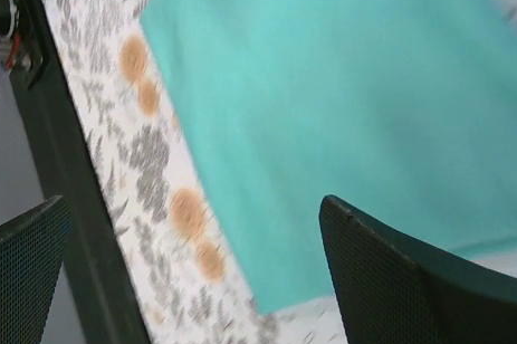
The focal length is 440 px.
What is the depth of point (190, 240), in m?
0.356
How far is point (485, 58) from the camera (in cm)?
18.3
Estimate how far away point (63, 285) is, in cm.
53.4
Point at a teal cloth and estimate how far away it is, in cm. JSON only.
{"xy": [337, 57], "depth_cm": 22.8}
